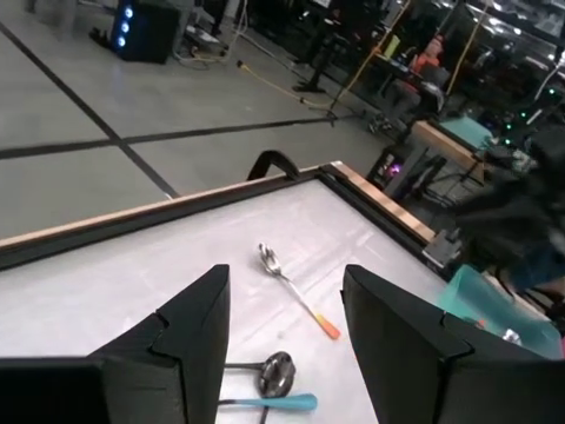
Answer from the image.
Of the spot at 205,106 and the spot at 123,134, is the latter farther from the camera? (Y/N)
N.
Is the spot at 417,105 out past 5.9 ft from the camera? (Y/N)
Y.
Along the viewing direction, how far away is the spot at 31,333, in feet? Answer in a sentence.
From the viewpoint of this photo, the spot at 31,333 is 1.1 ft away.
From where the camera stands, is the spot at 120,130 or the spot at 35,147 closer? Answer in a sentence.
Measured from the camera, the closer of the spot at 120,130 and the spot at 35,147 is the spot at 35,147.
Distance between the spot at 35,147 and the spot at 120,130 please
In feet, please. Answer in a sentence.
A straight line from the spot at 35,147 to the spot at 120,130 would be 1.9 ft long.
Compute the depth of the spot at 45,391 in camera coordinates. In feet, please. Answer in a sentence.
The spot at 45,391 has a depth from the camera of 0.1 ft.
Using depth, how far is the spot at 417,105 from the spot at 45,391, in feet? Answer in a sentence.
Measured in 3D, the distance from the spot at 417,105 to the spot at 45,391 is 14.2 ft.
